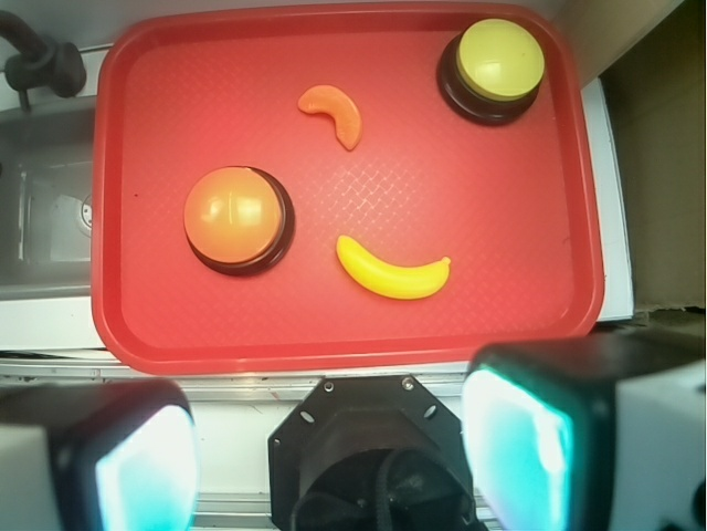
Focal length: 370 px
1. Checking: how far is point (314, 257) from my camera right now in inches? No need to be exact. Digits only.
12
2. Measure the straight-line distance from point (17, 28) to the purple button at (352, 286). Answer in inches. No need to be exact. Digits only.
Not in frame.
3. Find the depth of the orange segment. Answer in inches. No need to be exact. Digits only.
12
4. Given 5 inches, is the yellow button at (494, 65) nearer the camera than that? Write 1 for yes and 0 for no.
0
